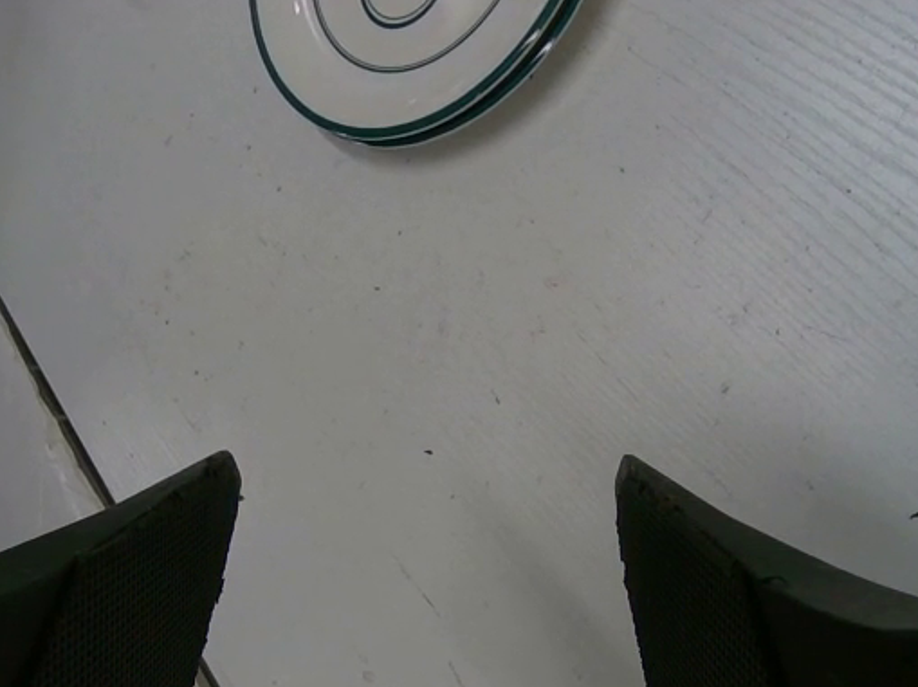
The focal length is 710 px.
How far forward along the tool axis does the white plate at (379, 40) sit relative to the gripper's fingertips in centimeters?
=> 23.4
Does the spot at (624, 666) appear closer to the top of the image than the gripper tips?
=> no
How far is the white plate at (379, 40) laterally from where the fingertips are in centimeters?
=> left by 2.9
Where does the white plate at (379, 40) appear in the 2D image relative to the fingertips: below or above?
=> above
